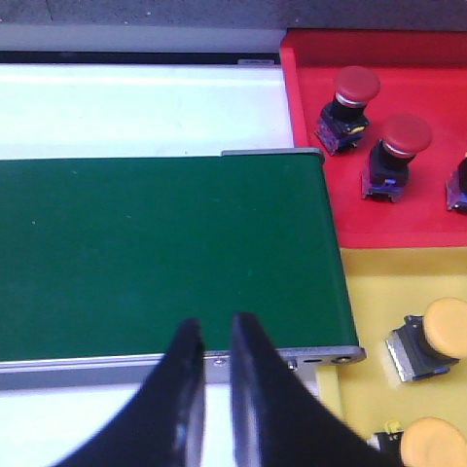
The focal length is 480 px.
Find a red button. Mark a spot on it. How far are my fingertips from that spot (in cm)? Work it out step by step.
Where the fingertips would meet: pixel (226, 353), depth ≈ 11.7 cm
Red button: pixel (356, 83), depth ≈ 39.5 cm
Ahead = object depth - fingertip depth = 39.5 - 11.7 = 27.8 cm
Right of the fingertips ≈ 11.4 cm
Down from the fingertips ≈ -14.6 cm
Distance = √(ahead² + right² + down²) = √(27.8² + 11.4² + (-14.6)²) = 33.4 cm
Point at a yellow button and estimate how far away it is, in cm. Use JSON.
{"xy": [455, 328], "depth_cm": 29.1}
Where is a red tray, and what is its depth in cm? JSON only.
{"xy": [460, 80], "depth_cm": 50.7}
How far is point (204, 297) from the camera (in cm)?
30.8
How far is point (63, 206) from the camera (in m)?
0.34
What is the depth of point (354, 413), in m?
0.34
